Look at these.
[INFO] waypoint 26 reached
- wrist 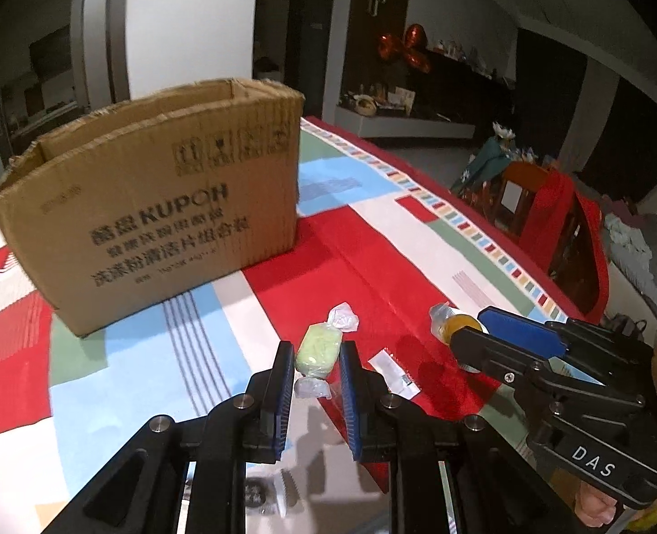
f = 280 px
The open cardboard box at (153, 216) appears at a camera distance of 15 cm.
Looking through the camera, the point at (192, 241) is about 19 cm away.
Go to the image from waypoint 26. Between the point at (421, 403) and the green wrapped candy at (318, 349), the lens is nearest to the green wrapped candy at (318, 349).
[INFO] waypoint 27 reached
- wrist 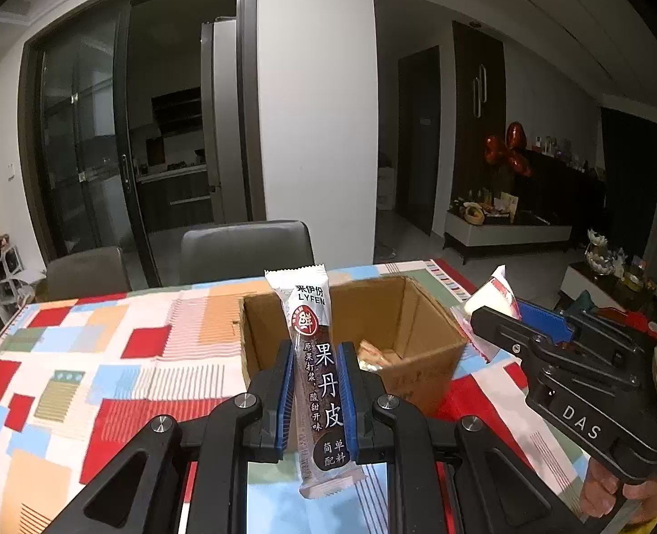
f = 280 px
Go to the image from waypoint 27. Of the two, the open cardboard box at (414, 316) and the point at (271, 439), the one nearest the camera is the point at (271, 439).
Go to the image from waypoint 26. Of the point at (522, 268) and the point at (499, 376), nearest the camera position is the point at (499, 376).
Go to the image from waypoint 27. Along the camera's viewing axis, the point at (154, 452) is 5 cm out.
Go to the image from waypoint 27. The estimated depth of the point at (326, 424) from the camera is 9 cm.
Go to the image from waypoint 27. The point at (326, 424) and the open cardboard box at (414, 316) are 30 cm apart.
